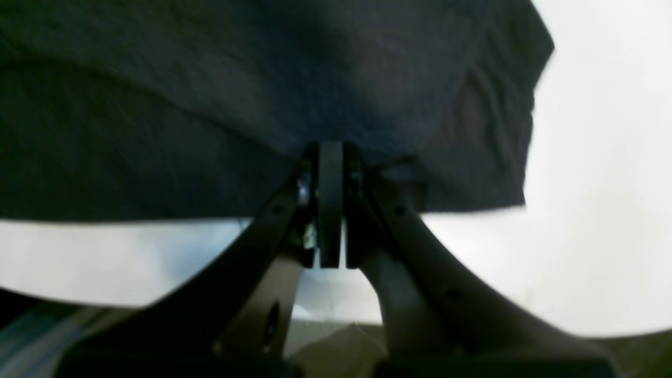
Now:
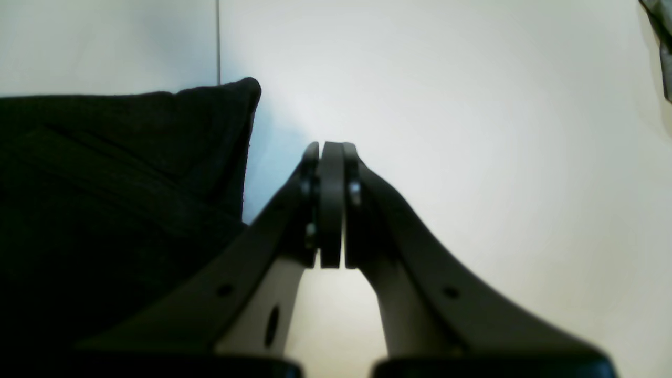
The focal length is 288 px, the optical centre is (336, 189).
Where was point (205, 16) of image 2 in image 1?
out of view
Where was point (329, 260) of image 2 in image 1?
on the gripper
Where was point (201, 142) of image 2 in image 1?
out of view
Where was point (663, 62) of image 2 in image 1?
out of view
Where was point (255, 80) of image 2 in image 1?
out of view
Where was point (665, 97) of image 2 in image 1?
out of view
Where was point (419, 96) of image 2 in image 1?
out of view
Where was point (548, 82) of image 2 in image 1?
out of view
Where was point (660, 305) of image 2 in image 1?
out of view
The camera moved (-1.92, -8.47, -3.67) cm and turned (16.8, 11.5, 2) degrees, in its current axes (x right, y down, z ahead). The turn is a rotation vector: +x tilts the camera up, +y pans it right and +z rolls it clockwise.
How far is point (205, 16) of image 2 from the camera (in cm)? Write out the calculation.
Match in image 1: out of view, so can't triangulate
Depth: about 18.6 cm
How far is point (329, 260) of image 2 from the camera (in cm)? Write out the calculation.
Match in image 1: it moves with the camera, so can't triangulate
Depth: about 9.5 cm
